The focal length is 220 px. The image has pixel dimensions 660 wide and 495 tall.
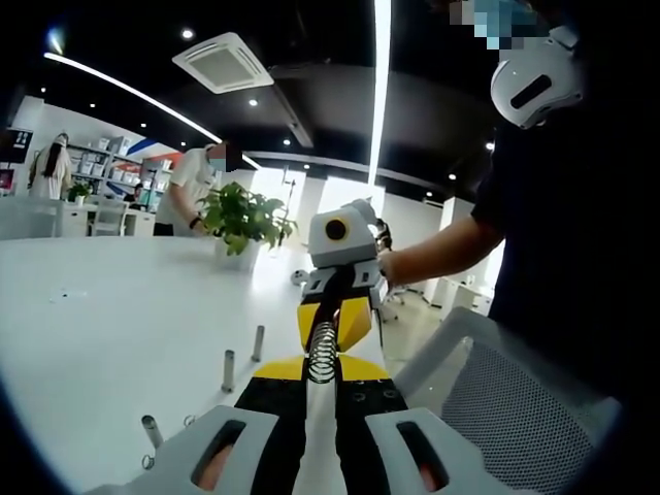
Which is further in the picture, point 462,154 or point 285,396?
point 462,154

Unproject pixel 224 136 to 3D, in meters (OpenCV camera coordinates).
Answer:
(-2.491, -2.988, 4.420)

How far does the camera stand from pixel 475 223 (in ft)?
1.07

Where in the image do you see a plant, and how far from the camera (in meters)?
[242,217], 0.758 meters

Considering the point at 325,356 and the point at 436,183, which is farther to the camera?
the point at 436,183

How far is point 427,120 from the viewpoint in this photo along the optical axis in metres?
2.51

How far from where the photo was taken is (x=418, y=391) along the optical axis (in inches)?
10.15

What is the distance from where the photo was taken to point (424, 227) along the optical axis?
4828mm

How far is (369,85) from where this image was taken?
85.55 inches

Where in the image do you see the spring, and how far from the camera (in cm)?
(325,352), 11.9 cm

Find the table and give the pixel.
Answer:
(104,330)

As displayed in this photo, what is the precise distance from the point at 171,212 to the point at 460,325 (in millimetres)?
1585

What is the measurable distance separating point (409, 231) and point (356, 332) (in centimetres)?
517.6

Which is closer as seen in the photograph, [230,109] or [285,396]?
[285,396]

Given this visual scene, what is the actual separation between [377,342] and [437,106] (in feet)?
10.26

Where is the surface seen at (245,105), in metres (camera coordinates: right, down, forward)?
(-1.419, -2.735, 3.068)

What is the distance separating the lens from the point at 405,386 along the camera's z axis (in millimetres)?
279

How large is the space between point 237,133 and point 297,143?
1.47 m

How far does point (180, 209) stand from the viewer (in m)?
1.14

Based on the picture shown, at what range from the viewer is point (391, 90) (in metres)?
2.14
